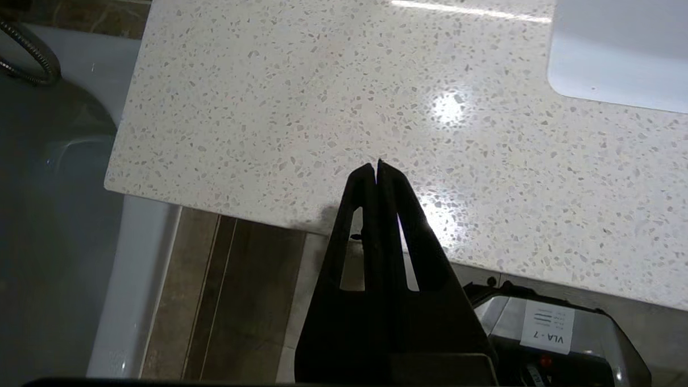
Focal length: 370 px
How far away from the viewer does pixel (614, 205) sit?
approximately 24.4 cm
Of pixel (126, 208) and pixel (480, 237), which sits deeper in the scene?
pixel (126, 208)
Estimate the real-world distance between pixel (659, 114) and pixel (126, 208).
approximately 58.6 cm
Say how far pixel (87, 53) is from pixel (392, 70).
approximately 55.4 cm
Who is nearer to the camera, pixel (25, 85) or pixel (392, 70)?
pixel (392, 70)
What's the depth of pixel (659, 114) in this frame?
approximately 24.6 cm
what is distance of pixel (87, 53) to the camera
approximately 58.1 cm
